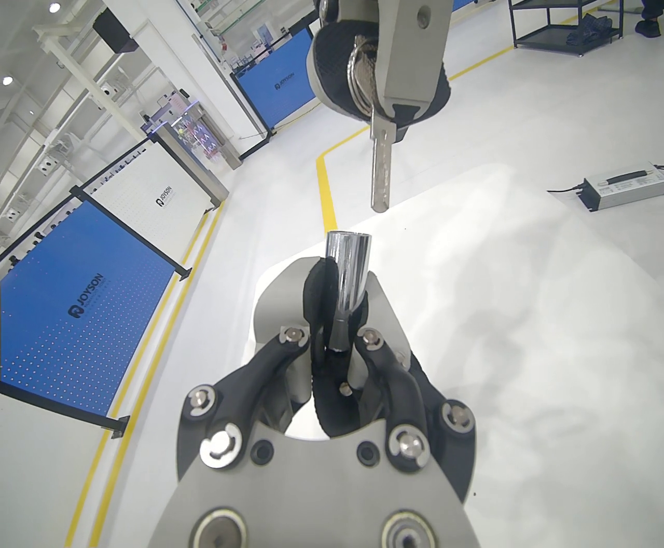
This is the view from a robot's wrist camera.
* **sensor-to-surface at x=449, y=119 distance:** 6.2 feet
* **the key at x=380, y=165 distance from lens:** 0.3 feet
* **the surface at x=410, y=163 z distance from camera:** 6.0 feet
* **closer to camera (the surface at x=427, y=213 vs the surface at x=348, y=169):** the surface at x=427, y=213
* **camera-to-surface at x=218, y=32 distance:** 12.8 feet
